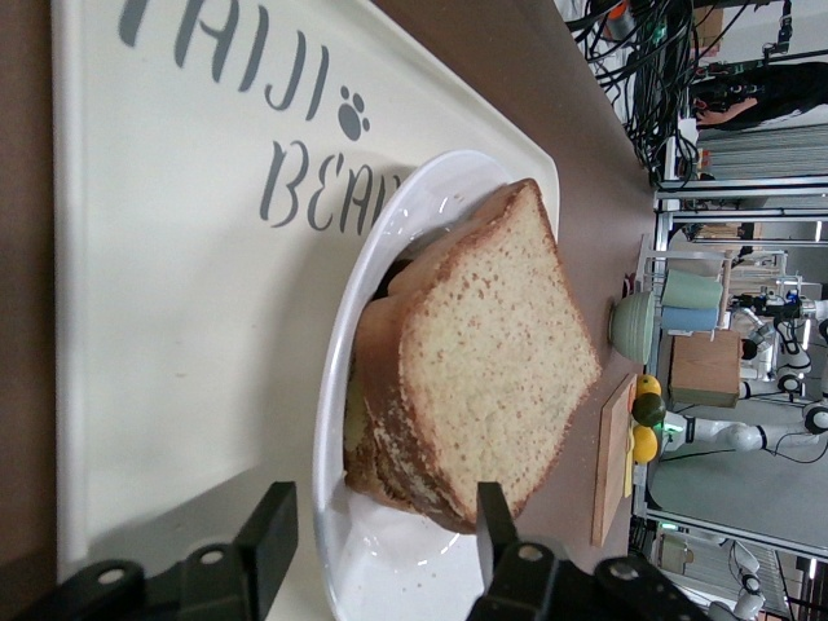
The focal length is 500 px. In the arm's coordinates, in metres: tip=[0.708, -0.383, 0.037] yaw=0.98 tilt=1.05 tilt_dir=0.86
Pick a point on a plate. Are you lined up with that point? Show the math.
Plate: pixel (390, 559)
Going straight down, the gripper lands at: (340, 491)
Offset right in the picture ≈ 0.043 m
Offset up in the picture ≈ -0.058 m
Picture right, in the arm's axes = (cos(yaw), sin(yaw)) = (cos(0.98), sin(0.98)) = (0.557, 0.830)
Picture up, in the arm's axes = (-sin(yaw), cos(yaw)) = (-0.830, 0.557)
Move = offset right · picture right + offset up · picture up = 0.043 · (0.557, 0.830) + (-0.058) · (-0.830, 0.557) = (0.072, 0.003) m
Target = tip + move = (0.708, -0.383) + (0.072, 0.003) = (0.780, -0.380) m
Distance to move = √(0.072² + 0.003²) = 0.072 m
Lined up (within 0.02 m)? 0.072 ≥ 0.02, so no
